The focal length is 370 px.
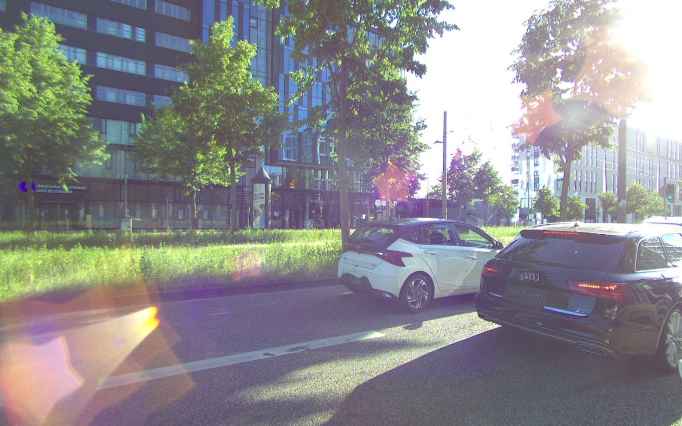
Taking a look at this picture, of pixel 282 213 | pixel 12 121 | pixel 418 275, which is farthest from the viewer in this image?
pixel 282 213

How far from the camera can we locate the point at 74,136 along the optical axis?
23.6m

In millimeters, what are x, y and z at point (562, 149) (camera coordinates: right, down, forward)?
(8725, -2402, 14567)

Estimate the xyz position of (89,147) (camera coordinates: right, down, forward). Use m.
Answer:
(-19.29, -4.83, 28.22)

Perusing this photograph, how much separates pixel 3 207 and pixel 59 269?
40.3 metres

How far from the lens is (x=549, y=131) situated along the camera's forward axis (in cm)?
1308

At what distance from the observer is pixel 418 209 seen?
1751 inches

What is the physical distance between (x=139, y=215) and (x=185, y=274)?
1455 inches

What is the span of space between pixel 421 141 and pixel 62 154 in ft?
75.7

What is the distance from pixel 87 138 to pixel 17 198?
12.9 m

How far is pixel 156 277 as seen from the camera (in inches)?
255

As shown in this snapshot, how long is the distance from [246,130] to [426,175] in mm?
28049

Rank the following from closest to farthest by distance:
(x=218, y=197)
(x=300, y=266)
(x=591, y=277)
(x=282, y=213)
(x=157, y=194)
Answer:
1. (x=591, y=277)
2. (x=300, y=266)
3. (x=157, y=194)
4. (x=218, y=197)
5. (x=282, y=213)

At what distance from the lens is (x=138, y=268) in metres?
6.38

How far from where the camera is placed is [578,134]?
49.7 ft

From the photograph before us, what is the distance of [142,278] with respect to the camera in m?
6.36

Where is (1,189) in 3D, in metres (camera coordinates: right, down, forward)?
(-30.79, -2.04, 33.29)

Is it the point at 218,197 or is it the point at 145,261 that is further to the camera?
the point at 218,197

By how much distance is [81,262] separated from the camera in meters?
6.94

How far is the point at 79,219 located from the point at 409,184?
35.4 meters

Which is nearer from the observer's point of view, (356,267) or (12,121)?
(356,267)

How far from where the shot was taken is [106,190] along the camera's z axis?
37501mm

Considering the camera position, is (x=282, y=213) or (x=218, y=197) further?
(x=282, y=213)
